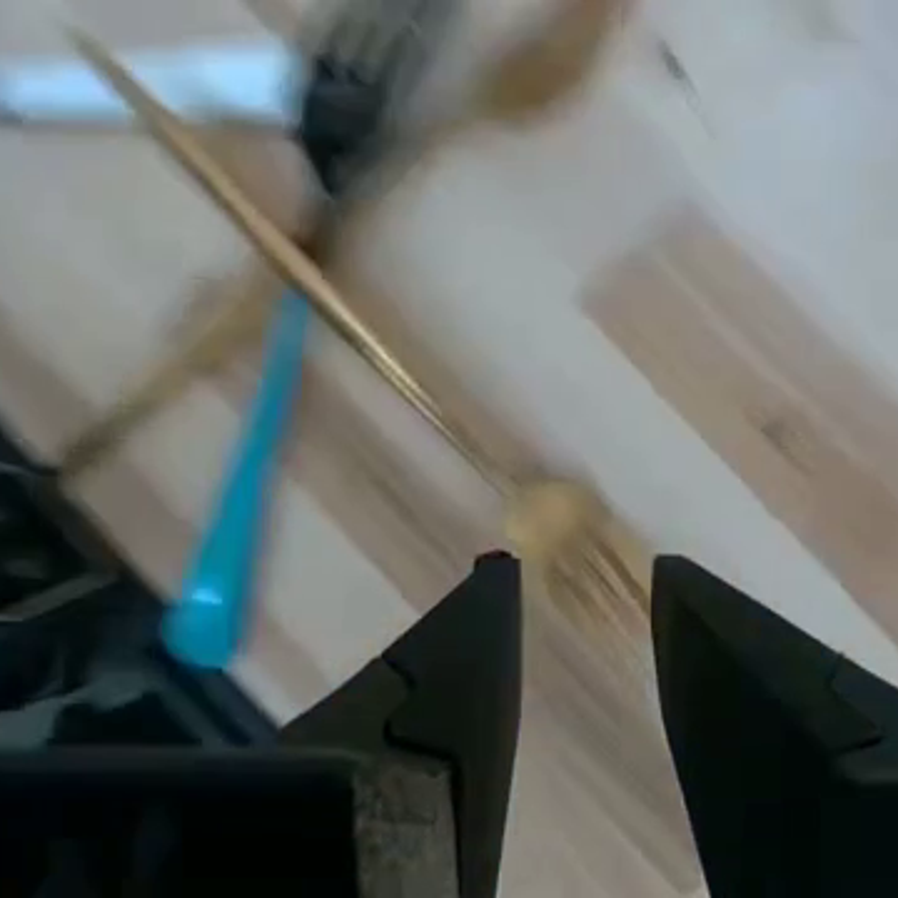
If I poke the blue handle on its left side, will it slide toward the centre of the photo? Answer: yes
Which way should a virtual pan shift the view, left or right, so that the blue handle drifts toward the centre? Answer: left
